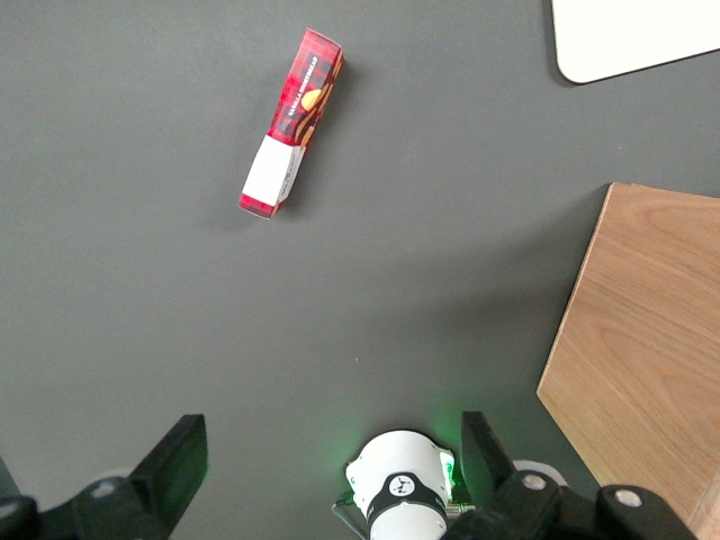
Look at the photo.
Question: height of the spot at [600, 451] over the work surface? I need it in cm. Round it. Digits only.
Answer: 19

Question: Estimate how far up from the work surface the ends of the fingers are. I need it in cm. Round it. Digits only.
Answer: 48

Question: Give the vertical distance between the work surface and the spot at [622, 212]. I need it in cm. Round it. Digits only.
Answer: 5

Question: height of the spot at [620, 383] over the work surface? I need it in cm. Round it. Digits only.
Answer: 17

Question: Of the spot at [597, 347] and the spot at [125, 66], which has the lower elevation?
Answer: spot at [125, 66]

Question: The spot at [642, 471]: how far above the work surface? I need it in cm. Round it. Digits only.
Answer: 25

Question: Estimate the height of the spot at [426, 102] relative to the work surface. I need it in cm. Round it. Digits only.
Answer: 0

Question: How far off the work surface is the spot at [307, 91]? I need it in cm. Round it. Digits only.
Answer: 10

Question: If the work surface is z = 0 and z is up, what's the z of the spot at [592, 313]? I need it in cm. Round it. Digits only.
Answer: 7

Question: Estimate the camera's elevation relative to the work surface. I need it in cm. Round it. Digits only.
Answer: 62

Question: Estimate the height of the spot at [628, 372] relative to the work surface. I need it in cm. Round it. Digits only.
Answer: 18

